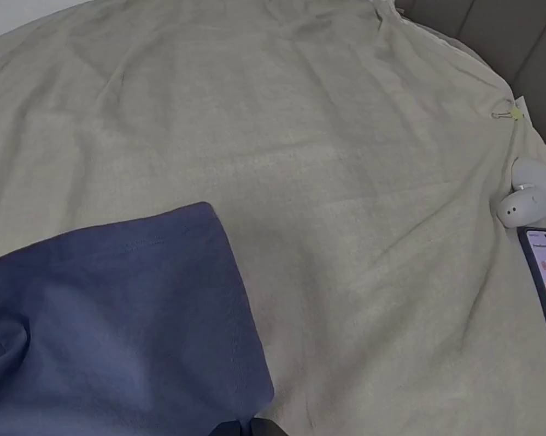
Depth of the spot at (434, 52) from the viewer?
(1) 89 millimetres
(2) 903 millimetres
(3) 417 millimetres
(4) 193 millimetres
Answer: (3) 417 millimetres
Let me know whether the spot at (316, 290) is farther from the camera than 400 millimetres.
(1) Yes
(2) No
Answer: (2) No
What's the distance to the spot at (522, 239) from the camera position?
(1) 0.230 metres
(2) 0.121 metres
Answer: (1) 0.230 metres
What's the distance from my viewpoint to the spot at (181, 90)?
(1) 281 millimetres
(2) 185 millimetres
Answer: (1) 281 millimetres
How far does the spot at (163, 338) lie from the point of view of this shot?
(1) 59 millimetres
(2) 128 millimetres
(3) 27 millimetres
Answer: (2) 128 millimetres
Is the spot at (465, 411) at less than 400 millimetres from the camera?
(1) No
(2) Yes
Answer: (2) Yes
